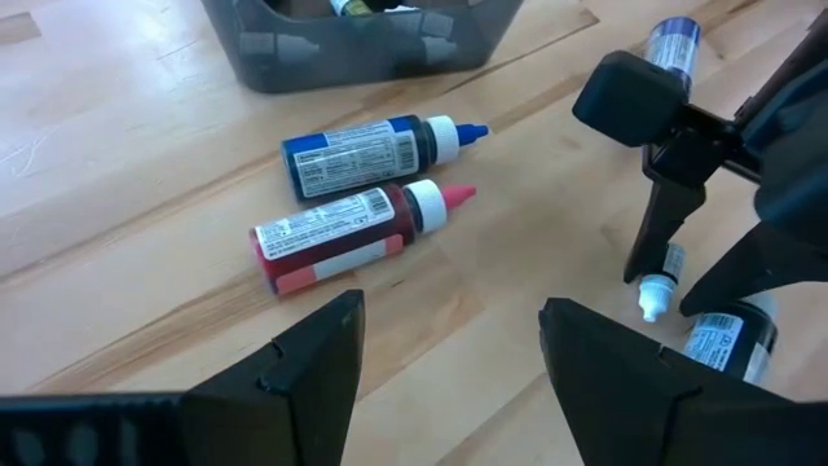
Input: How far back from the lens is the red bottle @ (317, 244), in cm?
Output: Approx. 19.3 cm
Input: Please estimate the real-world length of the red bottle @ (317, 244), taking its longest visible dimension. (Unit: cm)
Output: Approx. 11.8 cm
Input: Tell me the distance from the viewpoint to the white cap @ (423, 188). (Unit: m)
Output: Approx. 0.218 m
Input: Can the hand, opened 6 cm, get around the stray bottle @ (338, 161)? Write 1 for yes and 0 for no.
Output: 1
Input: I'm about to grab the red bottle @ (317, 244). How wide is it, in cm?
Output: Approx. 3.2 cm
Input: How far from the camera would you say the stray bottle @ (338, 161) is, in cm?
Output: Approx. 21.3 cm
